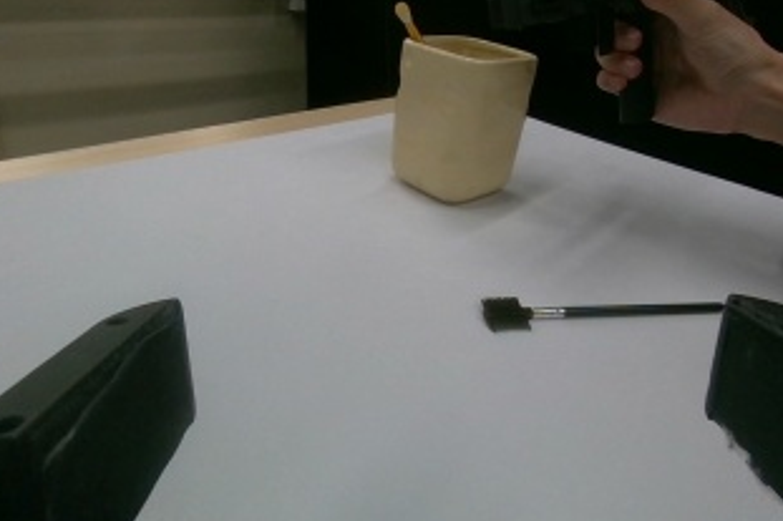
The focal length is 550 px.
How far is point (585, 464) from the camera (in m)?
0.23
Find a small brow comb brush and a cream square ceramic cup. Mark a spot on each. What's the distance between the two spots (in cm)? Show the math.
Small brow comb brush: at (507, 315), depth ≈ 30.7 cm
Cream square ceramic cup: at (467, 74), depth ≈ 37.2 cm
Difference in the image plane ≈ 16.2 cm
Depth difference = 37.2 − 30.7 = 6.5 cm
Distance = √(difference in the image plane² + depth difference²) = √(16.2² + 6.5²) = 17.5 cm
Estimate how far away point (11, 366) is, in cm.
23.7
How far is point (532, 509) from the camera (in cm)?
20.7
